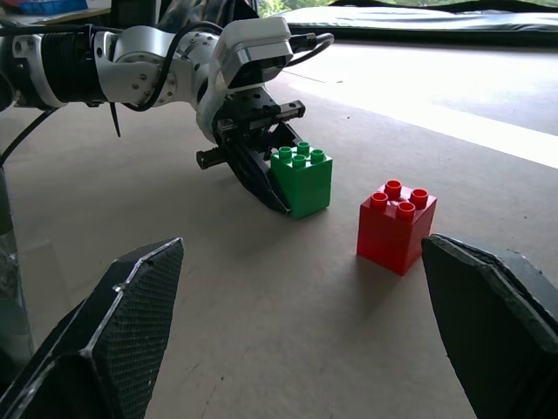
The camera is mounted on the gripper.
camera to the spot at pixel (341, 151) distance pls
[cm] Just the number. 30.9
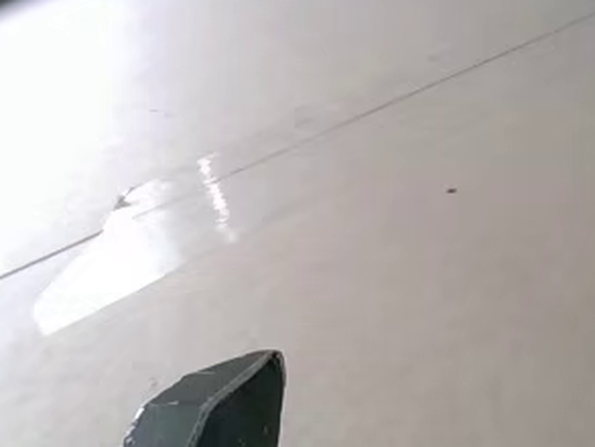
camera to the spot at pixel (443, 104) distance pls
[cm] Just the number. 32.9
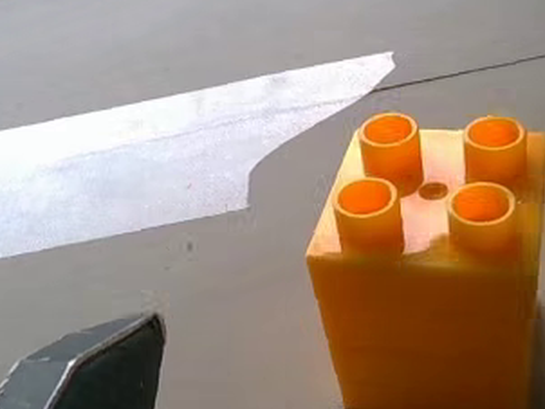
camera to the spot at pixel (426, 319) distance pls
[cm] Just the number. 10.7
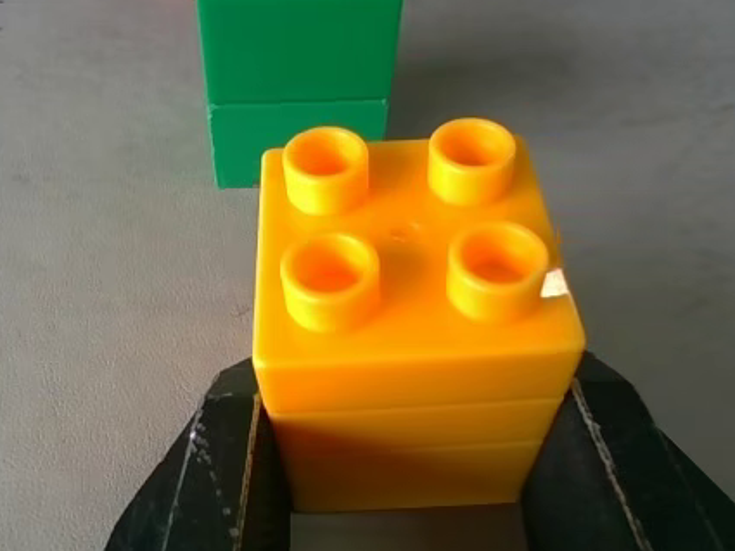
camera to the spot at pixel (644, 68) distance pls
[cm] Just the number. 16.1
